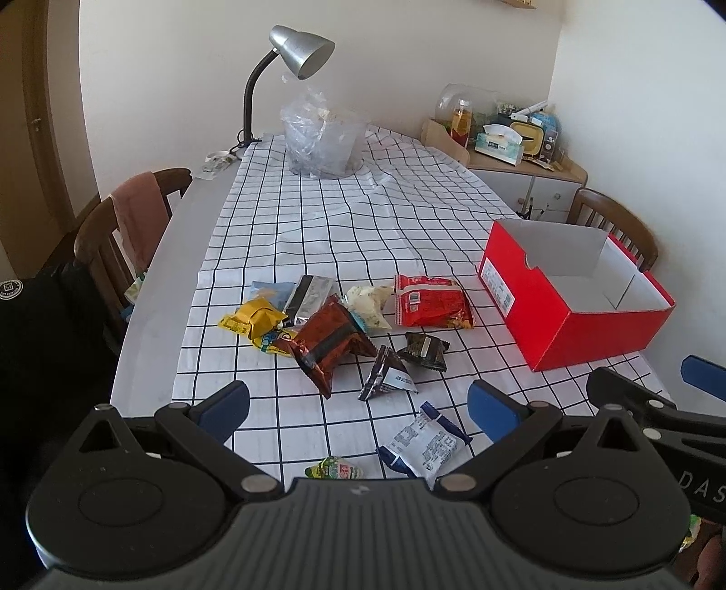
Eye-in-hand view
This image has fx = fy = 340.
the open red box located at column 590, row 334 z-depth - 35.6 cm
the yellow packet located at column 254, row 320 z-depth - 38.4 cm
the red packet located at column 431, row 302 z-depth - 45.0 cm
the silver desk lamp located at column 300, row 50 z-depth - 67.1 cm
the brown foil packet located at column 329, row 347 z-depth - 34.7 cm
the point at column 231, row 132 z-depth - 101.2 cm
